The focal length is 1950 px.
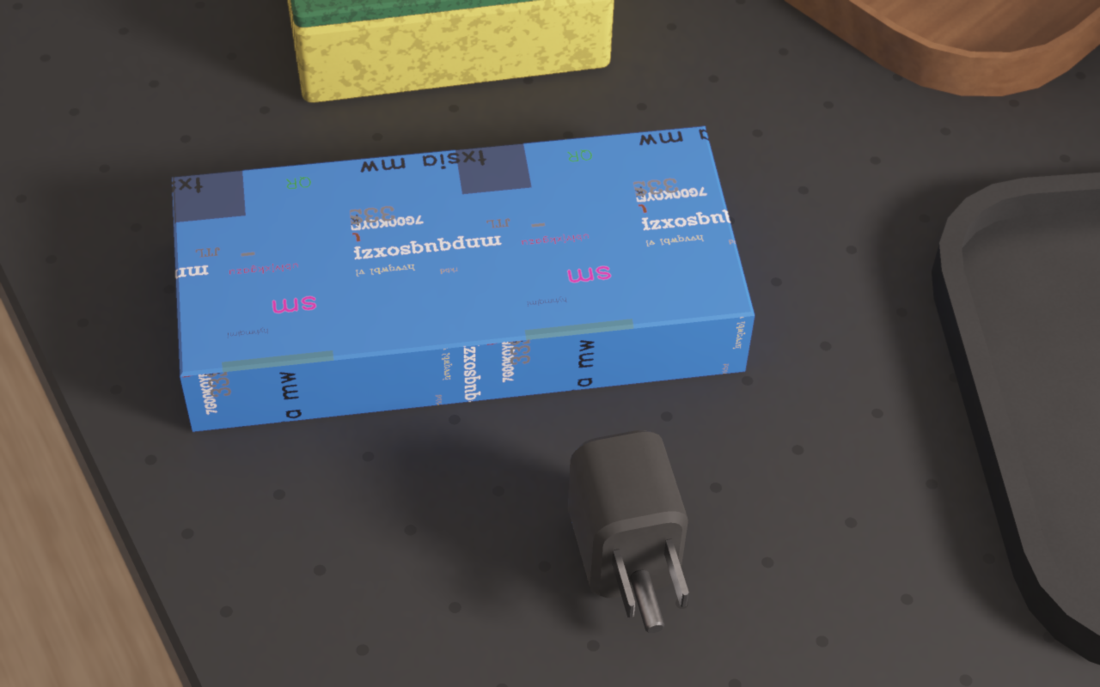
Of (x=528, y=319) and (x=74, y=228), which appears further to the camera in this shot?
(x=74, y=228)

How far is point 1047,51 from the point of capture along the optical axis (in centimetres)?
56.9

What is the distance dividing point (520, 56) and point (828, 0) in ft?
0.314

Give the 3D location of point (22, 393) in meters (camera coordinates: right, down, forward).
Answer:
(-0.353, 0.034, 1.307)

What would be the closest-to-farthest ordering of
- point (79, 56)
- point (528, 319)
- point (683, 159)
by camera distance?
1. point (528, 319)
2. point (683, 159)
3. point (79, 56)

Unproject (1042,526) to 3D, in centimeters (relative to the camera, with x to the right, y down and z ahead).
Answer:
(12.3, 4.6, 48.7)

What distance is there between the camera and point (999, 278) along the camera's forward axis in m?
0.535

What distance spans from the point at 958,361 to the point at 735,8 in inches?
5.77

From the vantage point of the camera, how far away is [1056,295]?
531mm

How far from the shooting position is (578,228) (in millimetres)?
512

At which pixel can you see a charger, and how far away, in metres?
[628, 520], 0.449 metres

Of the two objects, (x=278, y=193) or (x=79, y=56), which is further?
(x=79, y=56)

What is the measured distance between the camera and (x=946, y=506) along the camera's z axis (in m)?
0.494

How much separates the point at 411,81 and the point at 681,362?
12.7cm

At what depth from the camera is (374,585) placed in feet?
1.566

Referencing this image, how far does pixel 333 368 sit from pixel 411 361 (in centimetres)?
2.0

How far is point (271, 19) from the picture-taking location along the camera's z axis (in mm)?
593

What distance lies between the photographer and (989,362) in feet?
1.659
